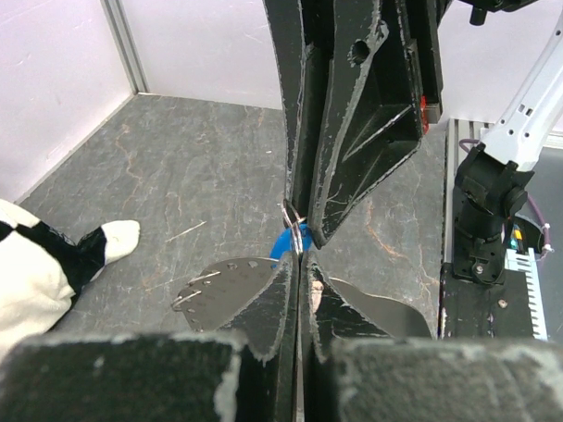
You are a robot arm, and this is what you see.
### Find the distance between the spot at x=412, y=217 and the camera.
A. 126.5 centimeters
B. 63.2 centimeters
B

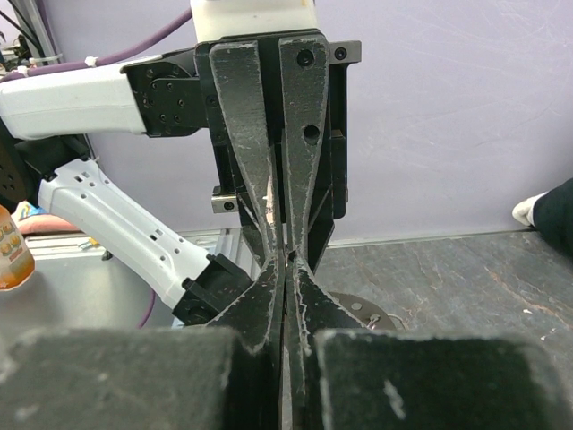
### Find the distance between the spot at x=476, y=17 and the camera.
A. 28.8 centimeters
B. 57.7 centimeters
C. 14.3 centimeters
B

